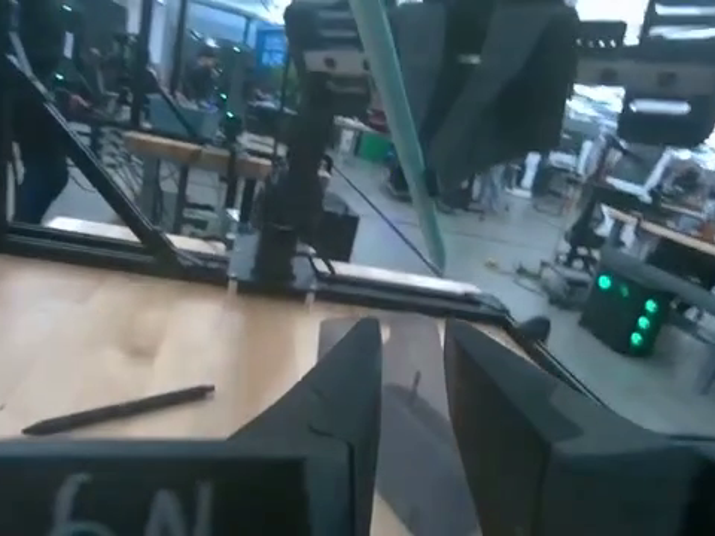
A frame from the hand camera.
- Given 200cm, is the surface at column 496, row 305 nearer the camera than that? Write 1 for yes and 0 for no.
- 1
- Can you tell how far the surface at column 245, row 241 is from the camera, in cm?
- Roughly 76.7cm.
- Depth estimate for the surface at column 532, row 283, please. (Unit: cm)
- Roughly 423.8cm.
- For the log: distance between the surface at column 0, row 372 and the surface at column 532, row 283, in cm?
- Roughly 425.7cm.
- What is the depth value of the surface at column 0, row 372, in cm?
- Roughly 39.6cm.
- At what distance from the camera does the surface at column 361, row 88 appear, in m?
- Roughly 0.250m.
